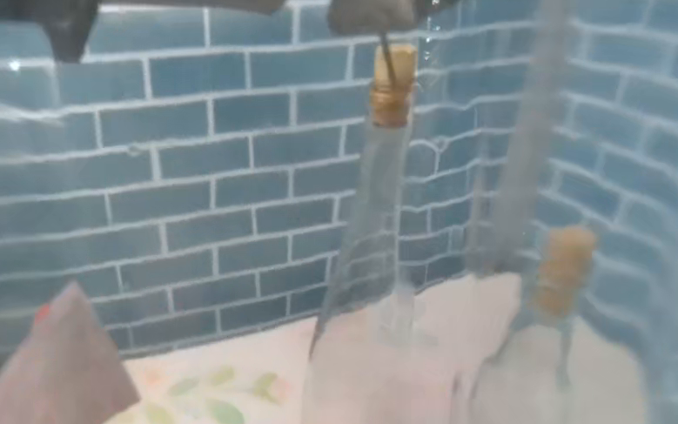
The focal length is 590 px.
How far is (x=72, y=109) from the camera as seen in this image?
1.806 ft

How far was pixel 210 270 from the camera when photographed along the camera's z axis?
0.705m

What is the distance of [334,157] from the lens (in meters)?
0.670

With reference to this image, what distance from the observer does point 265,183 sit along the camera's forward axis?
703 mm

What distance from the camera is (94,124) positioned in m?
0.579

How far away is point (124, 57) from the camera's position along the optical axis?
1.992 ft

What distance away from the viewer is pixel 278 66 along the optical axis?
0.642 m

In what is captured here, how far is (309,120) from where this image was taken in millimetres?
657

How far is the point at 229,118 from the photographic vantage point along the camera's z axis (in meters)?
0.670
